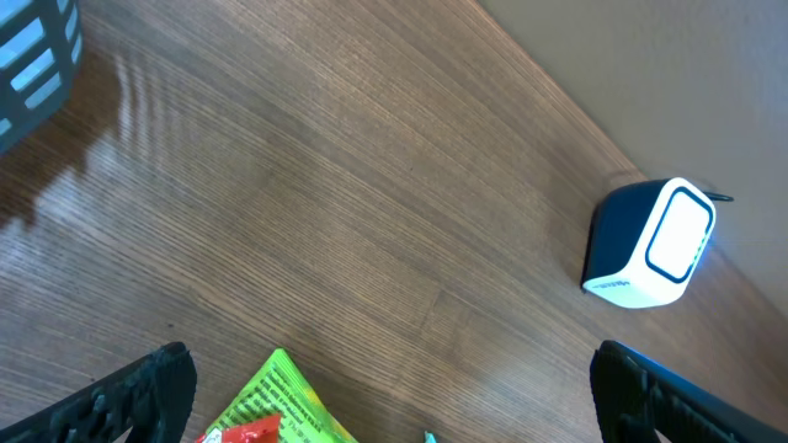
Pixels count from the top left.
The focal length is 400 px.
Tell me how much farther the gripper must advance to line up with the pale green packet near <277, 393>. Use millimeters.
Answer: roughly 94 millimeters
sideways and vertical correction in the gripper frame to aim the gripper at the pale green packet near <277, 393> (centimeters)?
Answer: 6.8 centimeters left, then 11.9 centimeters down
